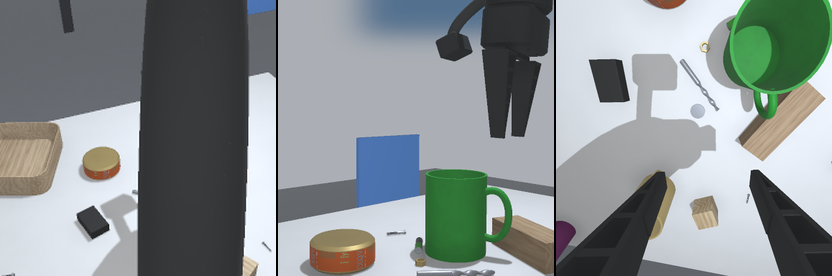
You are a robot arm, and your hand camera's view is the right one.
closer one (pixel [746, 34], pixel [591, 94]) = Pixel [746, 34].
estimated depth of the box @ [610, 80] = 10 in.
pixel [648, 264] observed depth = 70 in.
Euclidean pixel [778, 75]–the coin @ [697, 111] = 5 in.
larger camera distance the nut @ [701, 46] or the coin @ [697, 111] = The coin.
